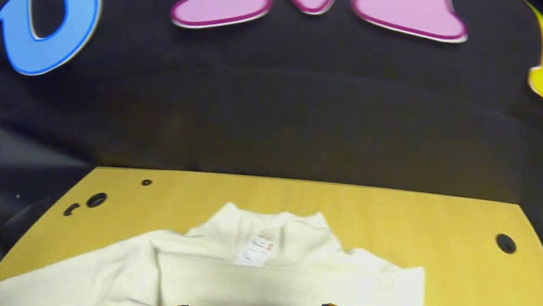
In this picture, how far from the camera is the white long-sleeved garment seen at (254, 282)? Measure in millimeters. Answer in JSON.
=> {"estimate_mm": 257}
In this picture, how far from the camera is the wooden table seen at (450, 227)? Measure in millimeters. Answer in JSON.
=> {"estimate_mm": 338}
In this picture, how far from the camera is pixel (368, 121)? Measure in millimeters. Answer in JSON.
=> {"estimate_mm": 344}
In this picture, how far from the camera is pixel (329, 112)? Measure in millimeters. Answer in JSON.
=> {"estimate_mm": 347}
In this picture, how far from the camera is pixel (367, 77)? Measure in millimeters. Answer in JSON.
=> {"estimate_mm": 299}
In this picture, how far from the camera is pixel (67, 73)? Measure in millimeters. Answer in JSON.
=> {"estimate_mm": 314}
